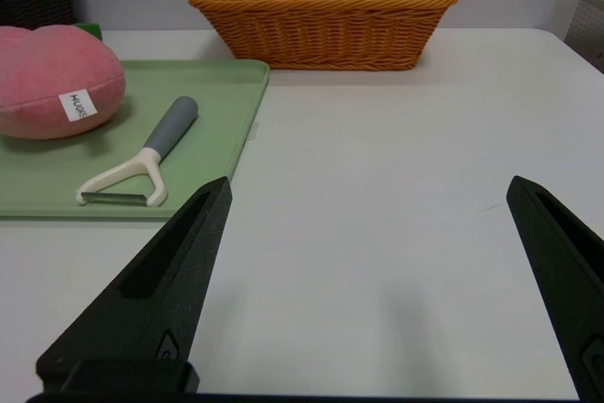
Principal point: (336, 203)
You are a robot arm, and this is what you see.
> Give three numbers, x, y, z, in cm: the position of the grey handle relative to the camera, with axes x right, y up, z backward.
(-14.4, 8.3, -33.4)
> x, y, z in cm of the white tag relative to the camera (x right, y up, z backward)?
(-20.8, 7.8, -29.0)
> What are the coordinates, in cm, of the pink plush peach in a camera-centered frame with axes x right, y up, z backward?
(-23.3, 11.2, -28.6)
